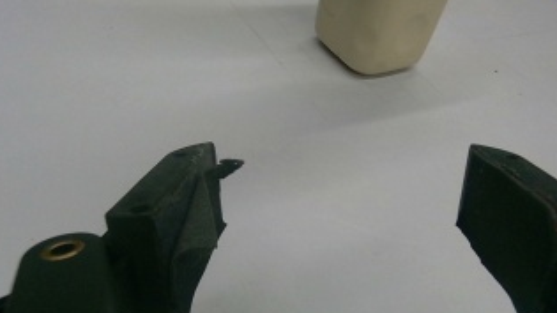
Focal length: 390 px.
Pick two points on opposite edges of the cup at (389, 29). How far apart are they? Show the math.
Physical span: about 9.8 cm
Endpoints: (315, 29), (434, 29)
Apparent span = 434 - 315 = 119 px
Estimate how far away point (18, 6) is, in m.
0.281
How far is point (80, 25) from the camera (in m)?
0.283
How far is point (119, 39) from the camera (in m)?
0.282
